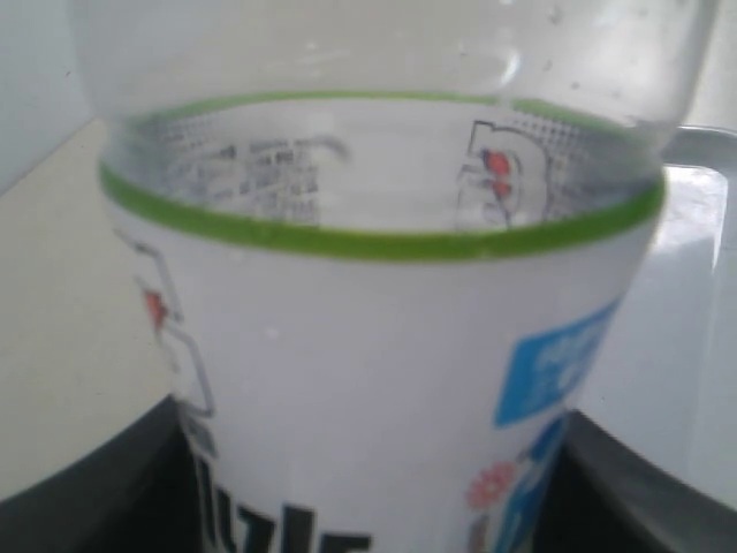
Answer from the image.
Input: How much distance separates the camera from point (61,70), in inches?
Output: 18.3 in
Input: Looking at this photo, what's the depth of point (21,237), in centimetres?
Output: 38.2 cm
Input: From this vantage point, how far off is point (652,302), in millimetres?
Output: 215 mm
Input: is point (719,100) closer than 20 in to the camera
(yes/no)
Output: yes
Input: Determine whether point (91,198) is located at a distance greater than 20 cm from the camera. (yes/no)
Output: yes
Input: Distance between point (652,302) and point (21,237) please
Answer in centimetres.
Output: 37.7 cm
